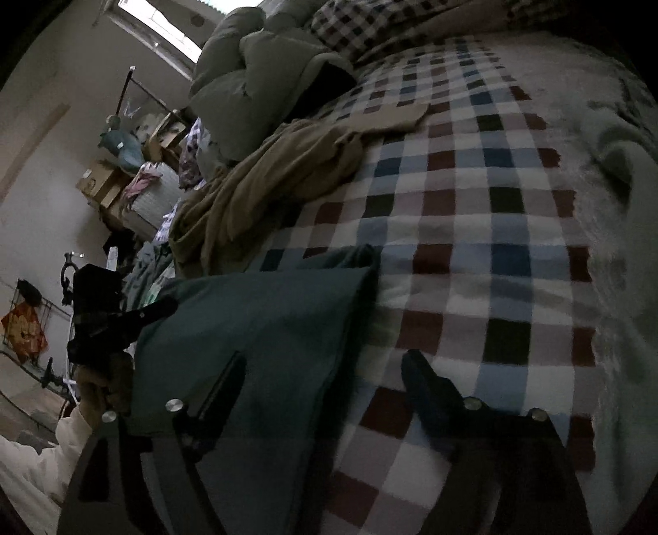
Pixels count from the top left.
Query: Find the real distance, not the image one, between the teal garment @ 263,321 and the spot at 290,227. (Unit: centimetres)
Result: Around 12.5cm.
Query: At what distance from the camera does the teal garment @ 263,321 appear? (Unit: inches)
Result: About 5.8in.
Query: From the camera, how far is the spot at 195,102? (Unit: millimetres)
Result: About 389mm from the camera.
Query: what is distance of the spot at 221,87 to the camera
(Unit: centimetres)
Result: Looks like 35.4cm.
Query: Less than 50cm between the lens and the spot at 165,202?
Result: No
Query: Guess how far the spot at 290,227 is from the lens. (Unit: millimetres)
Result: Looks like 244mm.
